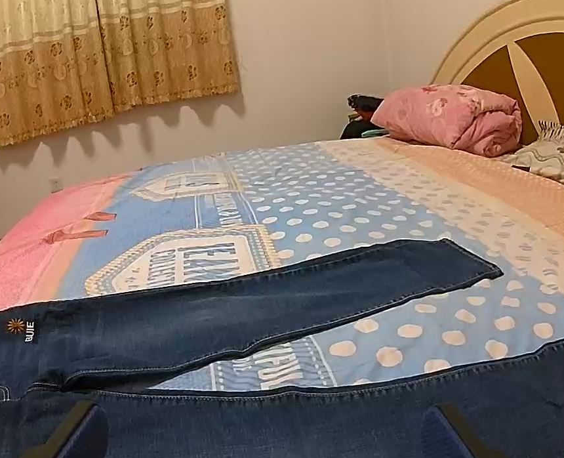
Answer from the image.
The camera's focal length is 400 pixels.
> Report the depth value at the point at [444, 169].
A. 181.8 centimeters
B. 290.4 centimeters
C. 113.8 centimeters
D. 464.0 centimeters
C.
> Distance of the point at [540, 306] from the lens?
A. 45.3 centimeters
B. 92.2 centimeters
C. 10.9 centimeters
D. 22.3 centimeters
A.
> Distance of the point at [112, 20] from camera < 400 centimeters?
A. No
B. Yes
B.
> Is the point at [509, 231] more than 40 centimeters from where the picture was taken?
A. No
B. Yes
B.
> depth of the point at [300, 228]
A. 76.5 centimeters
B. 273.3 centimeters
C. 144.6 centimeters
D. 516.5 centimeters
A.
